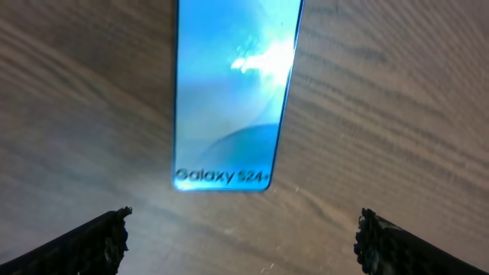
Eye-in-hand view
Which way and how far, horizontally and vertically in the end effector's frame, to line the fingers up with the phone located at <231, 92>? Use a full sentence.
The alignment correction needed for the phone located at <231, 92> in gripper coordinates is 0.8 centimeters left and 2.7 centimeters up.

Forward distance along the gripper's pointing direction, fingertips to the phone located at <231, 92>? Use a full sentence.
Along the gripper's pointing direction, the phone located at <231, 92> lies ahead of the fingertips by 8.9 centimeters.

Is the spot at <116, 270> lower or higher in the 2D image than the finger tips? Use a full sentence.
The spot at <116, 270> is lower in the 2D image.

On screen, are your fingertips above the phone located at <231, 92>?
No.

